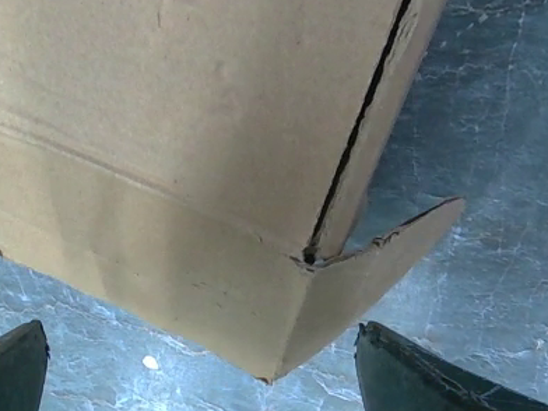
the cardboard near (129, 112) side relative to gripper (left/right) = left
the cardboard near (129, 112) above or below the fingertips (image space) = above
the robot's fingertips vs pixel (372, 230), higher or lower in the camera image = lower
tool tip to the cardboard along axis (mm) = 16
